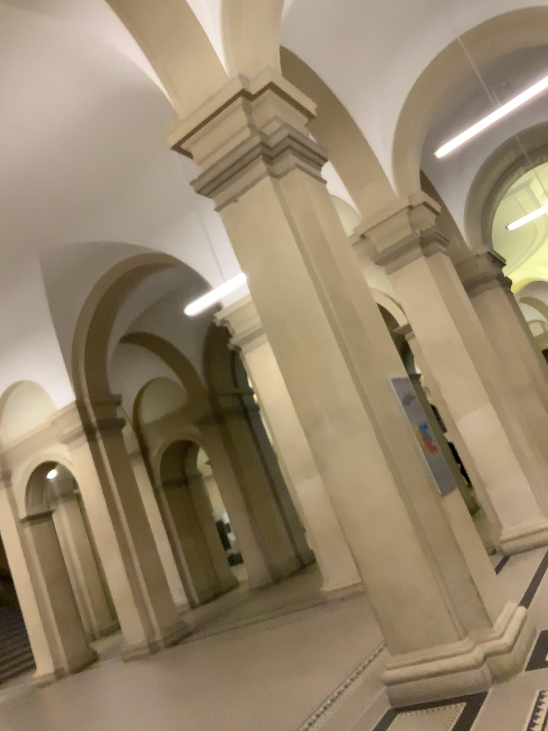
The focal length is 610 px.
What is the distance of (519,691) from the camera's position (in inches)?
144

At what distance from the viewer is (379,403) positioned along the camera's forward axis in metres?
4.48

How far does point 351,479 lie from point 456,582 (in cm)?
98

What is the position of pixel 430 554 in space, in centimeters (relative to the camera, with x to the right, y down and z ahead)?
(109, 135, 422)

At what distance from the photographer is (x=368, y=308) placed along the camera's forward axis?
4855 millimetres

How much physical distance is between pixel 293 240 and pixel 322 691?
3.56m

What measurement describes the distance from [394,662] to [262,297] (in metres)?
2.81

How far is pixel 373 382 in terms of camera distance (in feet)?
14.8

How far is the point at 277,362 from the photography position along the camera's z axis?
4.83 meters

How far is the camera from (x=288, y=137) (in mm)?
4980

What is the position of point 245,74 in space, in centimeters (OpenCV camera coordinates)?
(-22, -226, 489)

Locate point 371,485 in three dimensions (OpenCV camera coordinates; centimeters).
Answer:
(70, 91, 436)

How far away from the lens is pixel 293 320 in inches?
186

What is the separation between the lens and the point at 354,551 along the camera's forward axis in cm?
444

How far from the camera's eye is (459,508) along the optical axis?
4566mm
